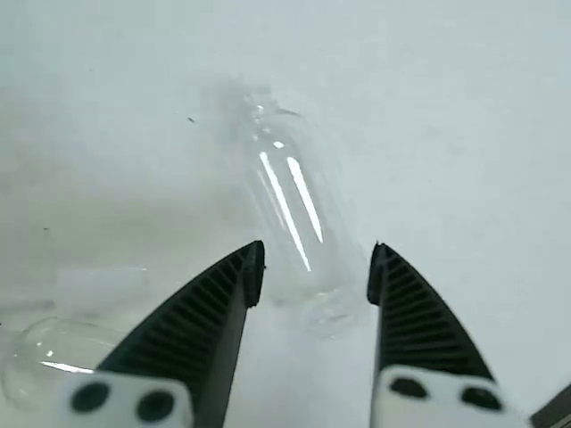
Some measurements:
**How far do you reckon the point at column 285, row 400 is from the bare bottle seen at column 290, row 196?**
approx. 4.4 in

**What is the distance between the camera and the bare bottle seen at column 290, row 196?**
approx. 7.9 in

**The point at column 198, row 88 closer than 4.3 in to the lens? Answer yes or no.**
no

**How far is the point at column 348, row 356 from where the picture was taken?**
approx. 8.5 in

**What is the distance between the camera and the point at column 285, row 400?**
approx. 8.6 in

**What depth does the camera see the point at column 467, row 260 at?**
approx. 8.5 in

